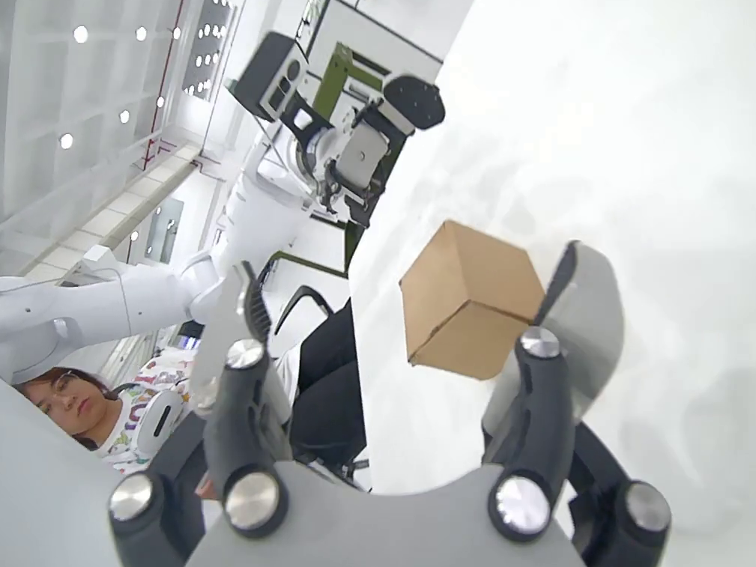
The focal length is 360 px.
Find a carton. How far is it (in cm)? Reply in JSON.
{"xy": [470, 303], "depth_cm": 22.3}
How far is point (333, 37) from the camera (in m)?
1.357
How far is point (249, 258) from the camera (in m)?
0.530
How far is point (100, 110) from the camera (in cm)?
442.3
